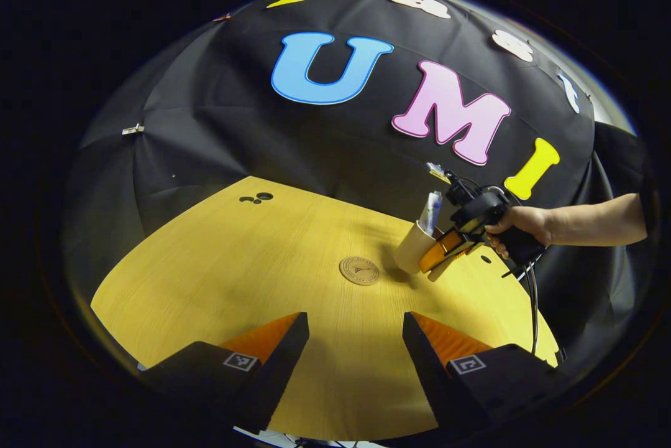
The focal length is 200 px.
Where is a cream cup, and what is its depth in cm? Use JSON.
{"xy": [410, 250], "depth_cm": 38.6}
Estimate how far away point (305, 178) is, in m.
0.630
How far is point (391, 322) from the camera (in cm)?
30.7
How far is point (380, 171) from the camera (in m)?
0.612
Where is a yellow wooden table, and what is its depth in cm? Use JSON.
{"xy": [241, 280], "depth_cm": 28.6}
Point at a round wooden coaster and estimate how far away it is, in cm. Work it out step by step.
Pixel: (360, 270)
Edges: (338, 265), (379, 275)
Apparent size = sqrt((379 - 338)^2 + (275 - 265)^2) = 42 px
True size ≈ 9.0 cm
Depth = focal length * true size / apparent size = 200 * 9.0 / 42 = 42.9 cm
